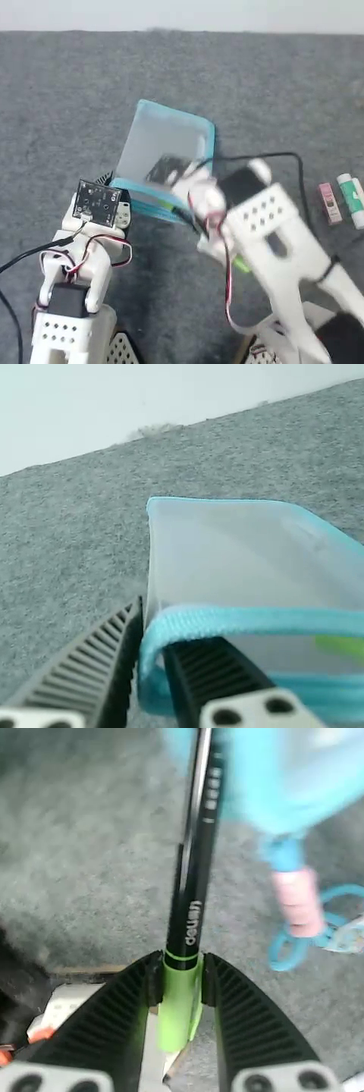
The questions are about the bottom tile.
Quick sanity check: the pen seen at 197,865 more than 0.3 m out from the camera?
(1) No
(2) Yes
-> (1)
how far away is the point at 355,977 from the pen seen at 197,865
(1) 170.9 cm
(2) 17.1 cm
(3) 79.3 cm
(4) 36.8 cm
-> (2)
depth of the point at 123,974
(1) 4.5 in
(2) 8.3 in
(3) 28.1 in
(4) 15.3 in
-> (1)
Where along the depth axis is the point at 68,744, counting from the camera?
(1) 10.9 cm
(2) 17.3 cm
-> (2)
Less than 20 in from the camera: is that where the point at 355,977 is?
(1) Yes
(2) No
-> (1)
